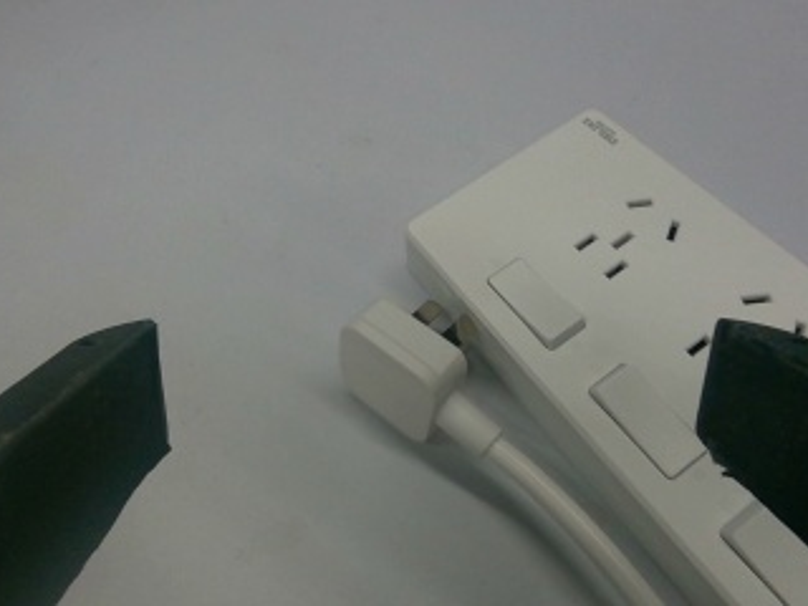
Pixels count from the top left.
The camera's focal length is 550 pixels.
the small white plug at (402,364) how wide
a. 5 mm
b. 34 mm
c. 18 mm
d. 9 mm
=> b.
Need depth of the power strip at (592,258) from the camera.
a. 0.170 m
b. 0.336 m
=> a.
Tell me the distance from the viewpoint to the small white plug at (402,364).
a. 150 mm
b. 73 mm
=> a.
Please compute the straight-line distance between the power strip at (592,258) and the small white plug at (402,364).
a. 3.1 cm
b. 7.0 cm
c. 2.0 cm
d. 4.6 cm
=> b.
